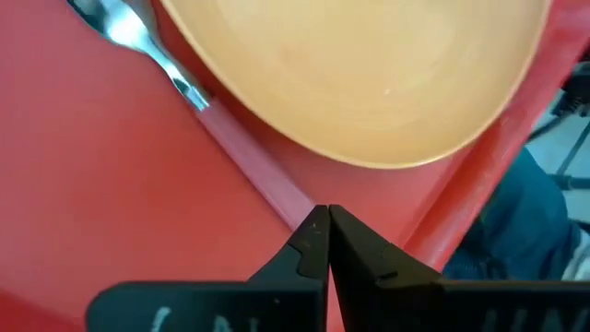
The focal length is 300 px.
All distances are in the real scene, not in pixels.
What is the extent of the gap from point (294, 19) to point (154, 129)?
0.271ft

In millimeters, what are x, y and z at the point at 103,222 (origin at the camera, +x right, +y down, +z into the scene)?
(-85, 24, 130)

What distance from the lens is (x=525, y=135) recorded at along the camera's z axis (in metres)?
0.217

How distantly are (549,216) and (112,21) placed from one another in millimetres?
779

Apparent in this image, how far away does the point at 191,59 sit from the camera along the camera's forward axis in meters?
0.133

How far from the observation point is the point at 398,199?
20.9cm

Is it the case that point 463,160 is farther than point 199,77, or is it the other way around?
point 463,160

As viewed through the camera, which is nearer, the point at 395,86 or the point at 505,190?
the point at 395,86

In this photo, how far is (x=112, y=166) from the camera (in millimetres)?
128

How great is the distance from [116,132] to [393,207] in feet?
0.561

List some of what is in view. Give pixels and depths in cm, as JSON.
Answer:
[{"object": "plate", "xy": [369, 74], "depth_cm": 16.1}, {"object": "fork", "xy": [158, 55], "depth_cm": 12.7}]

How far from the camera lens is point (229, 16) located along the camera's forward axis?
12.4cm

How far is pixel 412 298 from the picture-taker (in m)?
0.041

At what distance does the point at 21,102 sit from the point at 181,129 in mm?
57

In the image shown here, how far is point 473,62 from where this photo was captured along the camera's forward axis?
0.609 feet

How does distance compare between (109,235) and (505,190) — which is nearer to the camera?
(109,235)

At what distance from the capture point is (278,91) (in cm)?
13.6

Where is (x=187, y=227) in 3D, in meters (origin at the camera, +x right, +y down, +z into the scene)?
(-0.054, 0.029, 0.147)
